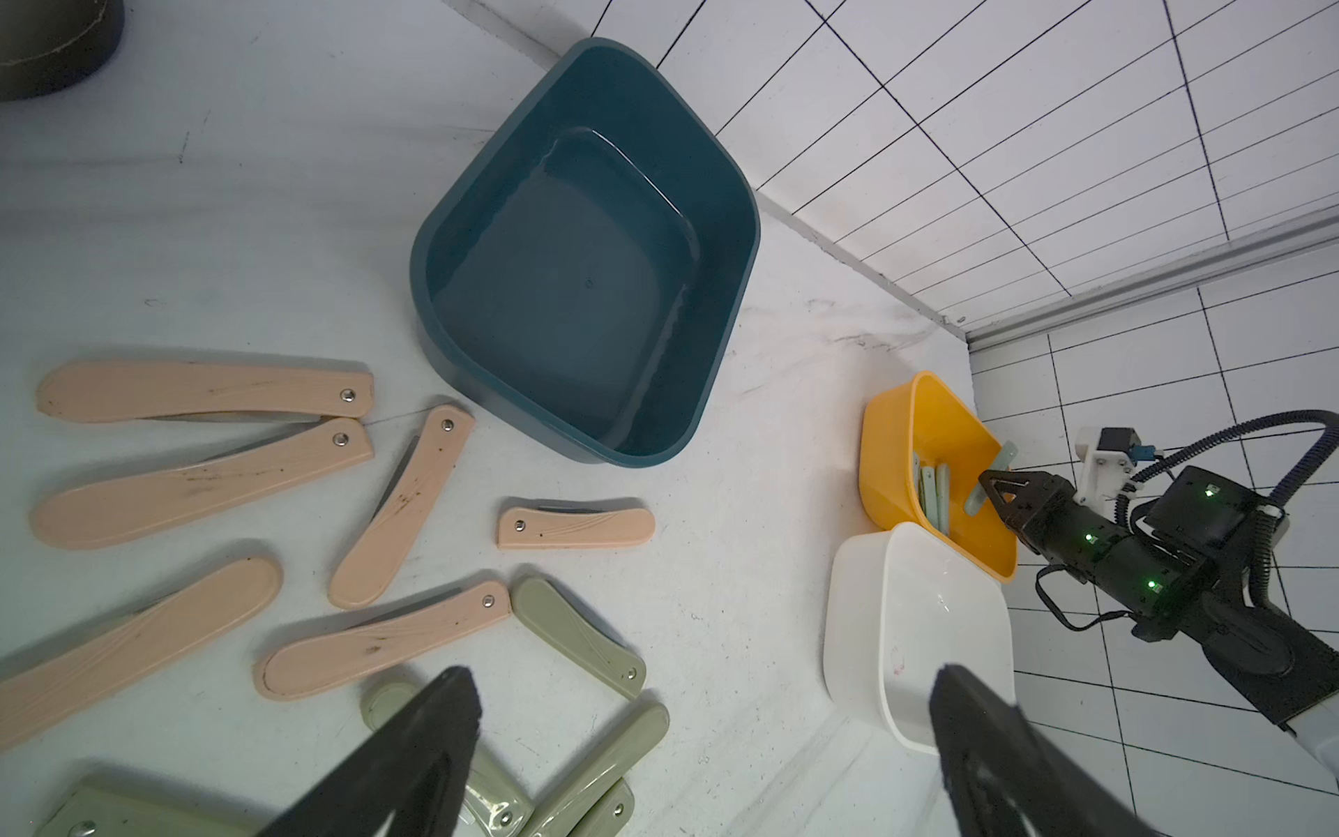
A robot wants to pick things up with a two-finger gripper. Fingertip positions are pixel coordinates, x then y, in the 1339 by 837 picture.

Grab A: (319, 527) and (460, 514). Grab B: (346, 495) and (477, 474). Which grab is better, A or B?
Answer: A

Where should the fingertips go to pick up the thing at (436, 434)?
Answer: [[375, 481], [448, 505]]

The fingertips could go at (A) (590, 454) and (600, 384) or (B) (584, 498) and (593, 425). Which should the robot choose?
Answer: B

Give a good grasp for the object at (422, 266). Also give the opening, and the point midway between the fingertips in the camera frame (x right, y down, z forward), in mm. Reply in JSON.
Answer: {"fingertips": [[455, 120], [545, 190]], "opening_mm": 54, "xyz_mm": [-108, -140, 266]}

